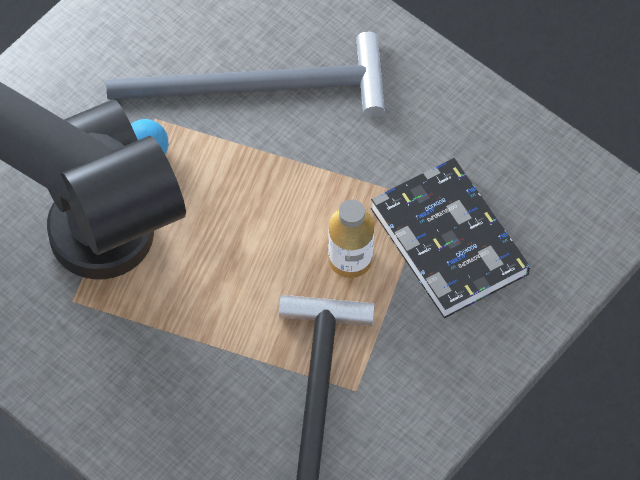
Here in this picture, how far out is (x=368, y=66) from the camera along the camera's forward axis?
9.003ft

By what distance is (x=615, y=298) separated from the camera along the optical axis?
3.568 metres

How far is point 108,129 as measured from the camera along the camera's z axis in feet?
8.067

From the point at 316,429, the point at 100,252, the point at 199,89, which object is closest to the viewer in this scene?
the point at 100,252

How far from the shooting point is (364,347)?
2.587m

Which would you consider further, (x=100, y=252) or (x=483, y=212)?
(x=483, y=212)

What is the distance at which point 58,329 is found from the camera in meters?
2.598

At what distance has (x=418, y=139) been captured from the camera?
272.4cm

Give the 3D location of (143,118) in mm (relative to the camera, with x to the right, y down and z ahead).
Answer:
(-218, -150, 2738)

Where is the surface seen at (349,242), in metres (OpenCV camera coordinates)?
(0.034, 0.003, 2.559)

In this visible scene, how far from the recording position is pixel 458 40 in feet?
12.493

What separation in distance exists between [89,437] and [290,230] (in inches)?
13.91

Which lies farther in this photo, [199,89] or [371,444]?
[199,89]

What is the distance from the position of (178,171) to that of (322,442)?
0.405 m

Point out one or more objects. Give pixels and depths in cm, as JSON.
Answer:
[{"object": "hammer", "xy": [320, 366], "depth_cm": 254.7}, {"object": "bottle", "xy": [351, 240], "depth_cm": 255.7}]

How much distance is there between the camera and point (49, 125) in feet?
7.857

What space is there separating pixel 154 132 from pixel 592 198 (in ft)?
1.754

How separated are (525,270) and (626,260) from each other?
12.5cm
